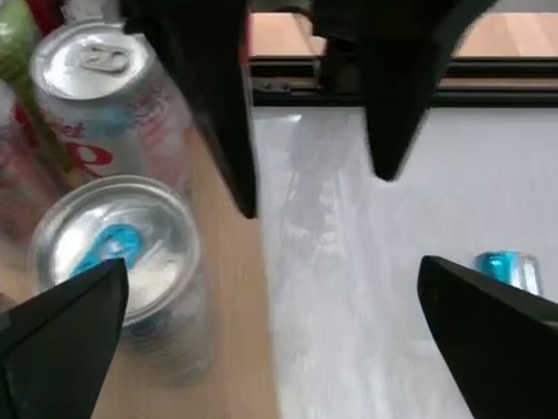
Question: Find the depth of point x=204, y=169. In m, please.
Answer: Somewhere near 0.293 meters.

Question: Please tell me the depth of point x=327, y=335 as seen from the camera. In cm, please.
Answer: Approximately 39.0 centimeters.

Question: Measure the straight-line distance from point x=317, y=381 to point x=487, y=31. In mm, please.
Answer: About 542 millimeters.

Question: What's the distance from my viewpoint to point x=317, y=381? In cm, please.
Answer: About 36.9 centimeters from the camera.

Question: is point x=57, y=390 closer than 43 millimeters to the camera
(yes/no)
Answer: no

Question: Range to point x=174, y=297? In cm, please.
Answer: Maybe 12.0 centimeters.

